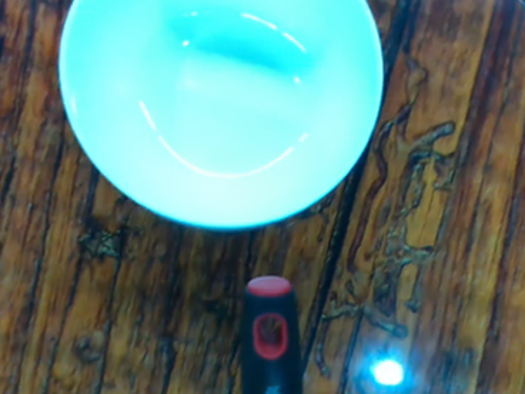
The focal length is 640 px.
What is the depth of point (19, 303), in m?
0.369
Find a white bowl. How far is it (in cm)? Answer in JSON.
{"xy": [223, 83], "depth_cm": 37.5}
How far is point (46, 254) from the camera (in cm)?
37.1
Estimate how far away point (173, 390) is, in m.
0.375
